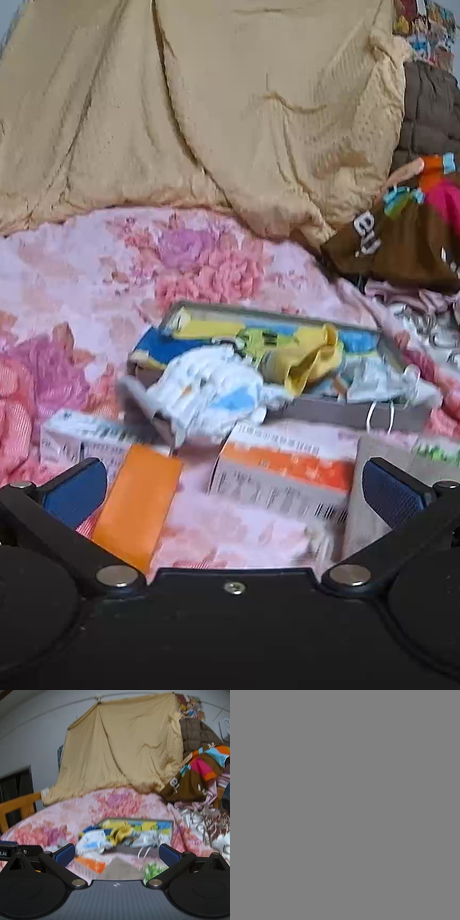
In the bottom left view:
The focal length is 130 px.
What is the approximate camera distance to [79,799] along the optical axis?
933 mm

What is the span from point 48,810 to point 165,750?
0.91m

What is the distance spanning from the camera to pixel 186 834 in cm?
41.7

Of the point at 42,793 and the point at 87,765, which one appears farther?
the point at 87,765

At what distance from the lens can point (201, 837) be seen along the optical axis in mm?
387

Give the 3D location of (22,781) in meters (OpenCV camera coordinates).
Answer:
(-1.399, -0.375, 1.604)

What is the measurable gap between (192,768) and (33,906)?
0.78 meters

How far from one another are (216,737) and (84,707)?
1435mm

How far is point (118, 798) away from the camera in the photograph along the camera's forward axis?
2.906 ft

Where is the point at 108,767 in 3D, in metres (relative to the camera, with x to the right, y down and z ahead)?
(-0.052, -0.320, 1.076)

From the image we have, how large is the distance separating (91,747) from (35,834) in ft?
3.10

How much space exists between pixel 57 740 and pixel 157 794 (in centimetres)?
133.5

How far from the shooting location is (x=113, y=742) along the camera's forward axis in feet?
3.71

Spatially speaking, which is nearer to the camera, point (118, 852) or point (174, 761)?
point (118, 852)

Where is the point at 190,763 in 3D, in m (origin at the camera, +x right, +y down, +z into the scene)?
(0.440, -0.251, 0.649)

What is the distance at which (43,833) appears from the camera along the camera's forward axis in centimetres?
46.7

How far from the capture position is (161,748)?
3.239 ft

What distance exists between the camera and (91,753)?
110.5 cm

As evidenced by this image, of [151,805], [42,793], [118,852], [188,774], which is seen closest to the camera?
[118,852]

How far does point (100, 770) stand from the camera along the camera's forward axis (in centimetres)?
106.9

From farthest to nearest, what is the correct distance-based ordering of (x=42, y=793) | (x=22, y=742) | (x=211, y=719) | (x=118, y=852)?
(x=22, y=742), (x=211, y=719), (x=42, y=793), (x=118, y=852)

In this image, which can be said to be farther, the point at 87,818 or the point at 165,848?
the point at 87,818

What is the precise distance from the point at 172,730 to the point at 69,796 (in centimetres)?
92.6
